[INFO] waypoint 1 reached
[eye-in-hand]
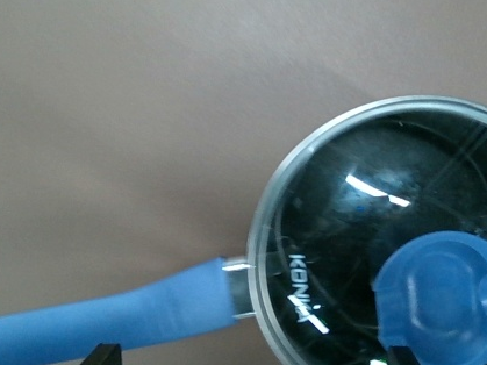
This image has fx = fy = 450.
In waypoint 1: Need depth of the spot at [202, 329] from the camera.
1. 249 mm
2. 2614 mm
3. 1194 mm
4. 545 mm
1. 249 mm
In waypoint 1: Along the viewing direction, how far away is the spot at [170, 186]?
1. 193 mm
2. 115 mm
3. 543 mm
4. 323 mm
4. 323 mm
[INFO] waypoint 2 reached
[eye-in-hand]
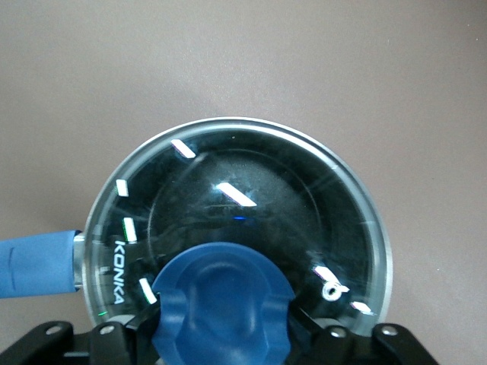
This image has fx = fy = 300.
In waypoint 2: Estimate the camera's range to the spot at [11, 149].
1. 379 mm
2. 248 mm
2. 248 mm
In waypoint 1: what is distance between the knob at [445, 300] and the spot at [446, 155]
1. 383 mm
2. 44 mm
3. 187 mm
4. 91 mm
4. 91 mm
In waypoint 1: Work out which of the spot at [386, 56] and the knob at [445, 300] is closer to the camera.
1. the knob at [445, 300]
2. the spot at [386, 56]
1. the knob at [445, 300]
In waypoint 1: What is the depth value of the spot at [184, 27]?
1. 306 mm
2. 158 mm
1. 306 mm
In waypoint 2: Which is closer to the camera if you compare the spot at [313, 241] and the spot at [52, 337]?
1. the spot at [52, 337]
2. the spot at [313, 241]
1. the spot at [52, 337]
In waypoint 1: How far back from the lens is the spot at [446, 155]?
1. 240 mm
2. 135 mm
1. 240 mm
